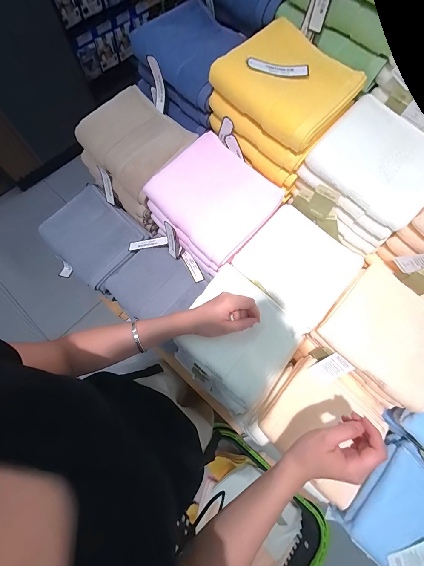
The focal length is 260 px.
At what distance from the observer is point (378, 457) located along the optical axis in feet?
0.995

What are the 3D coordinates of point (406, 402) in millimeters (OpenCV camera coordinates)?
(301, 184, 402)

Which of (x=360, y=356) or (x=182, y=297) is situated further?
(x=182, y=297)

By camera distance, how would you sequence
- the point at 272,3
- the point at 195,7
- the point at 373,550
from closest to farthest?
the point at 373,550, the point at 272,3, the point at 195,7

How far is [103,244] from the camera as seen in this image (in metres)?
0.588

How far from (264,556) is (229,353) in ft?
3.074

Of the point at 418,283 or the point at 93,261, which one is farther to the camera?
the point at 93,261

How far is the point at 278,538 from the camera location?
917 mm

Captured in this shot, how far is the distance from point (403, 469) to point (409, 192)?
453 millimetres

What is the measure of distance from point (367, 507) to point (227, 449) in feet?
2.068

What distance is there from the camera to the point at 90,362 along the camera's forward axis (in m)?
0.417

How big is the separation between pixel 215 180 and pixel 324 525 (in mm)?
1089

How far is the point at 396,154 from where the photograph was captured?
406 mm

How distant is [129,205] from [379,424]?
637 mm

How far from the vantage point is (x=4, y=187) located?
5.788 ft

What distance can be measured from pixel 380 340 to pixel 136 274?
467 millimetres

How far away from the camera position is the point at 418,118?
1.383 feet

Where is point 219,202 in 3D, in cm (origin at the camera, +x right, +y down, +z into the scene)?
(1.7, -17.3, 55.8)

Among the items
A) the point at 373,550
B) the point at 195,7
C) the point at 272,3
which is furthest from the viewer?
the point at 195,7

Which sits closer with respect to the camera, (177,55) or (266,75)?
(266,75)

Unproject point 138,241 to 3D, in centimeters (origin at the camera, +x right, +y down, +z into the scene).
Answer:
(-16.3, -9.2, 57.6)

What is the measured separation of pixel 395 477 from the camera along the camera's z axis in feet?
1.430

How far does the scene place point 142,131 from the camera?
0.500 m
